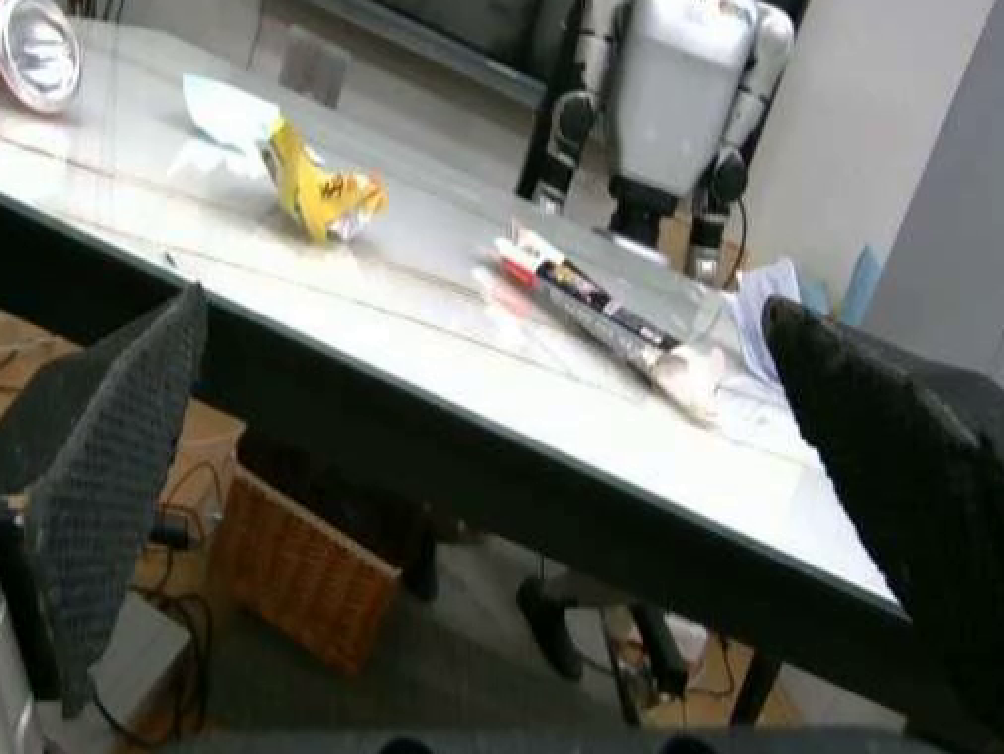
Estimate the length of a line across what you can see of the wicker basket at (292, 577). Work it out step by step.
Real size ≈ 17.7 cm
Edges: (266, 617), (328, 525)
Size in the image = √((328 − 266)² + (617 − 525)²) = 111 px
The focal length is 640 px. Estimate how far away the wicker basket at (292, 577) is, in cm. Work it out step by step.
Distance = focal length × real size / size in the image = 640 × 17.7 / 111 = 102.1 cm
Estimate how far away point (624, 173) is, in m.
1.113
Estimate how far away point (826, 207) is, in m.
2.481
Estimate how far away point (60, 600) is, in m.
0.075
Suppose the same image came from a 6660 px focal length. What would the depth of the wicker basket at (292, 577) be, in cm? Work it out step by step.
Distance = focal length × real size / size in the image = 6660 × 17.7 / 111 = 1062.0 cm
